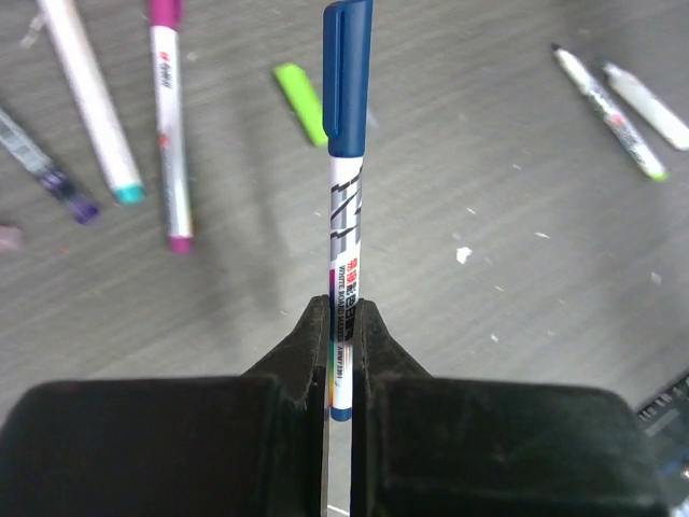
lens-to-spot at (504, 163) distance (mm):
266
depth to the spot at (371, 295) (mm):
244
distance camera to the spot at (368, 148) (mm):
233
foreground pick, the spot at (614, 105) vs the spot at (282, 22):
spot at (282, 22)
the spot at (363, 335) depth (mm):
106
